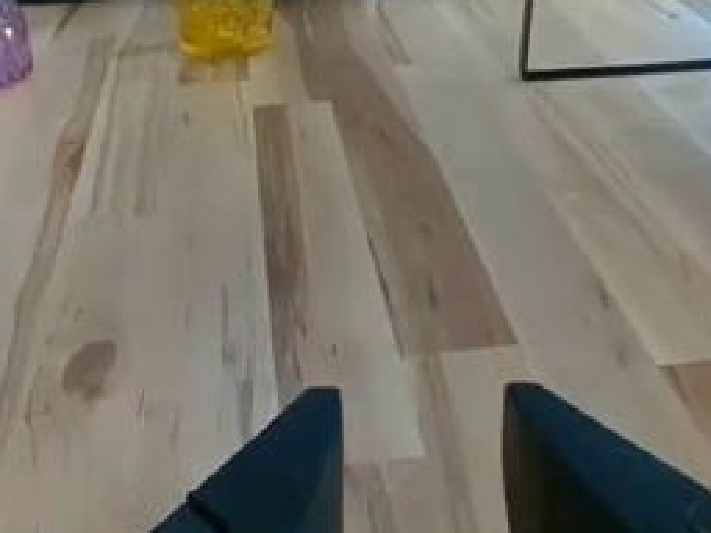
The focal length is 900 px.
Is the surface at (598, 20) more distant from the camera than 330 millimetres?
Yes
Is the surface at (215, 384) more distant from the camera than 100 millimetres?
Yes
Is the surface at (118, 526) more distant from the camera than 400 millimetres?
No
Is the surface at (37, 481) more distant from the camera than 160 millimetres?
Yes
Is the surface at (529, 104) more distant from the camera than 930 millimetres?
No
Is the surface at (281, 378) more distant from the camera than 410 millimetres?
No
